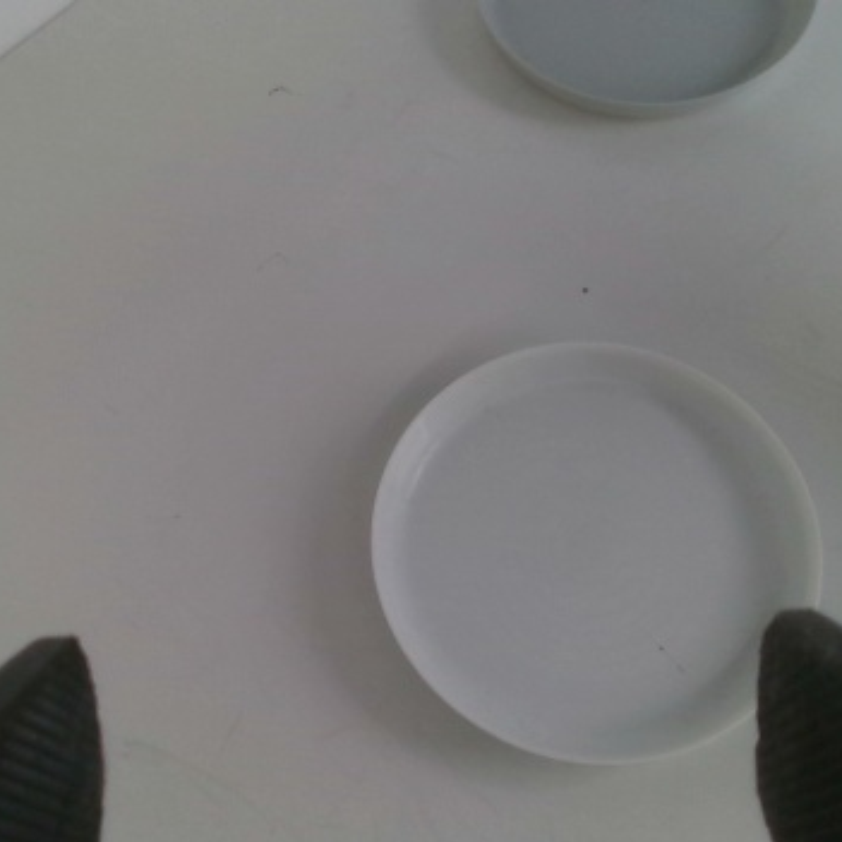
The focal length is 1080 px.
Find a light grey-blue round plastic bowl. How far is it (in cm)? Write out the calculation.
Location: (648, 51)
Endpoints: (507, 59), (780, 59)
Span in the image = 780 - 507 = 273 px
Real span ~ 14.8 cm
Depth = focal length * real span / span in the image = 1080 * 14.8 / 273 = 58.5 cm
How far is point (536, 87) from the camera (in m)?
0.60
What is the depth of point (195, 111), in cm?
61.0
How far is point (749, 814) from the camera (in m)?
0.42
